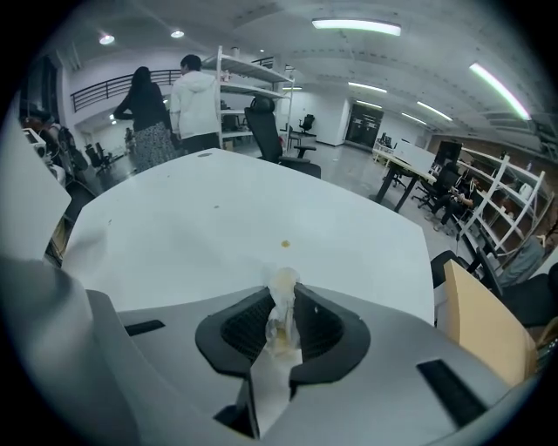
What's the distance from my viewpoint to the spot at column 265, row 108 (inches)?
~36.4 inches

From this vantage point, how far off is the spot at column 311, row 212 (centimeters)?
~21.9 centimeters

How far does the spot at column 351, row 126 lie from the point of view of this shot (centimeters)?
~557.7 centimeters

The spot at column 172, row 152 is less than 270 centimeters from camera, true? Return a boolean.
true

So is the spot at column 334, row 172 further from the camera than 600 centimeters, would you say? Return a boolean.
false

